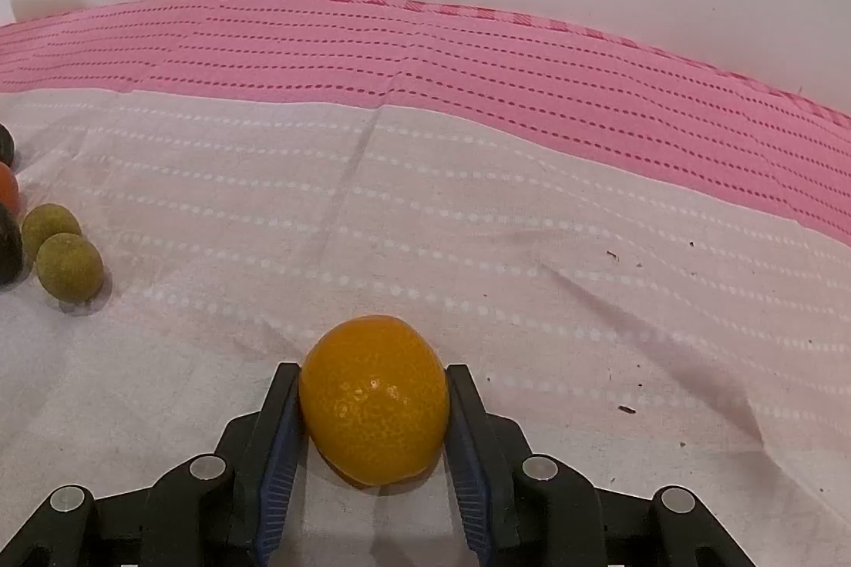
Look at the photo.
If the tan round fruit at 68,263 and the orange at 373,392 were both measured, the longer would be the orange.
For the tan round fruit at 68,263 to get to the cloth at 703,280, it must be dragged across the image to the right.
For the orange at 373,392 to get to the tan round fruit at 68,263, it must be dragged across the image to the left.
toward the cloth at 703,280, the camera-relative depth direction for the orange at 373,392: farther
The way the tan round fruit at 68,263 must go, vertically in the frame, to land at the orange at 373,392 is down.
